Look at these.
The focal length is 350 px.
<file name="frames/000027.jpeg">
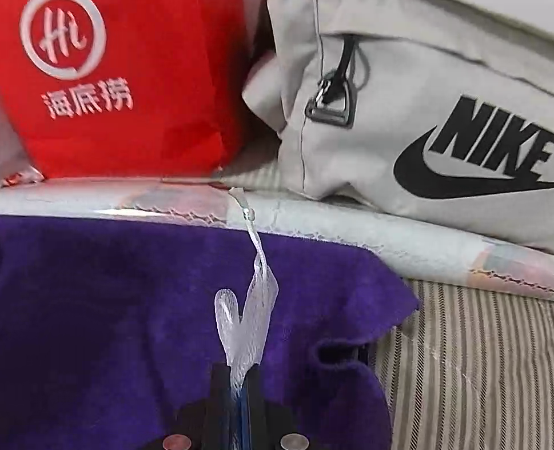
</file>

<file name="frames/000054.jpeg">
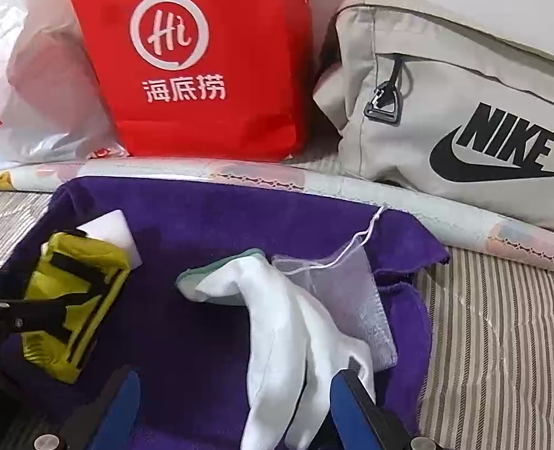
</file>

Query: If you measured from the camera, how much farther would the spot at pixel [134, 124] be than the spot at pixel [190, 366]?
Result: Roughly 17.8 centimetres.
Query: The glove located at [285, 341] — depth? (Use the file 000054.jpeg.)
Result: Roughly 16.3 centimetres.
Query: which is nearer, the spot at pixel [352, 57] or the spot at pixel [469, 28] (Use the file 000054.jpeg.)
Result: The spot at pixel [469, 28].
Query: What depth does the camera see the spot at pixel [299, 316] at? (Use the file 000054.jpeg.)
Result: Roughly 17.0 centimetres.
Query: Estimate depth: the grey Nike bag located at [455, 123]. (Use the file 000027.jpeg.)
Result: Roughly 19.4 centimetres.
